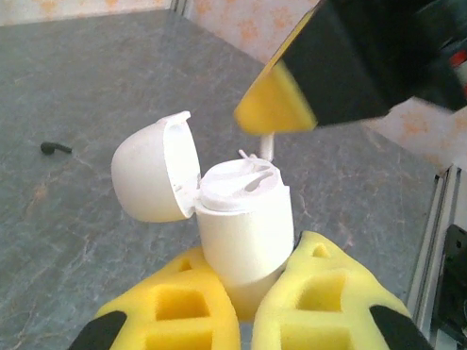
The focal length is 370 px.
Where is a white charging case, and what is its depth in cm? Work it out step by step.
Position in the image: (244, 220)
Endpoints: (139, 131), (283, 266)
Apparent size = √((283 - 139)² + (266 - 131)²) = 197 px
Real size ≈ 4.1 cm
Distance from the camera = focal length · real size / apparent size = 370 · 4.1 / 197 = 7.7 cm
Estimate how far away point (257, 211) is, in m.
0.071
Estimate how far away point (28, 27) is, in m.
0.626
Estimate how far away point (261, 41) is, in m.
0.872
